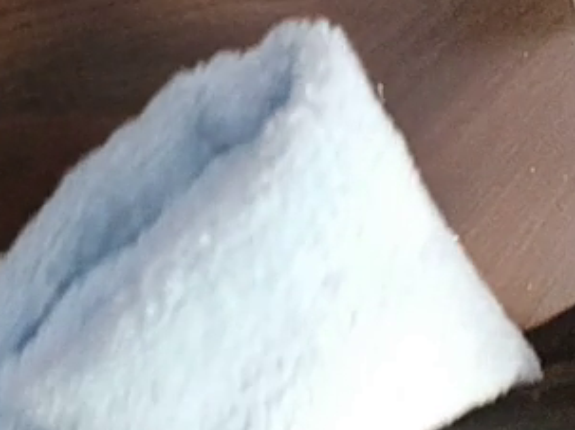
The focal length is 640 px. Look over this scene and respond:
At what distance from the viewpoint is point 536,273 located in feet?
1.041

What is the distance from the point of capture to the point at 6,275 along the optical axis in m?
0.102

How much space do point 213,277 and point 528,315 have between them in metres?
0.256

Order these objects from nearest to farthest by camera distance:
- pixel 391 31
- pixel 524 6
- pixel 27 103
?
1. pixel 27 103
2. pixel 391 31
3. pixel 524 6

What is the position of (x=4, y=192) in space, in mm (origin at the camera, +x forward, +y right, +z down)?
(107, -51, -5)

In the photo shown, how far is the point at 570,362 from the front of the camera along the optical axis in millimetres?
139

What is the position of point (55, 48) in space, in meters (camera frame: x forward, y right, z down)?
(0.115, -0.044, -0.033)

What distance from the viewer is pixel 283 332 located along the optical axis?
0.327 feet

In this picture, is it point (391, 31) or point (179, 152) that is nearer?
point (179, 152)

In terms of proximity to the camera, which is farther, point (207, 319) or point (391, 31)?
point (391, 31)

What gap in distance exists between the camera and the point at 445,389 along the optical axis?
0.419 feet

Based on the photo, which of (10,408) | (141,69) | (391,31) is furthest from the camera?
(391,31)

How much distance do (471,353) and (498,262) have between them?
6.19 inches

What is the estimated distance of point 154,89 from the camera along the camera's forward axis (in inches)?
5.26

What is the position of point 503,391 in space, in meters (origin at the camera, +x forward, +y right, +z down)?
(0.133, 0.049, 0.038)

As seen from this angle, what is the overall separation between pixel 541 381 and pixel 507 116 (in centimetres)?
18.0

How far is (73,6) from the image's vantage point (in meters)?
0.118

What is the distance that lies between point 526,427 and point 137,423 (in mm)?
84

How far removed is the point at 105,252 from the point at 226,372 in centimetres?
2.8

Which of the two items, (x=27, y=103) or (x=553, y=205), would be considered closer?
(x=27, y=103)

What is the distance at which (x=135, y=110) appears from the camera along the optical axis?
5.10 inches

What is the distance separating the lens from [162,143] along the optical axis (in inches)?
4.26

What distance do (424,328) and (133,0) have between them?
0.296 feet
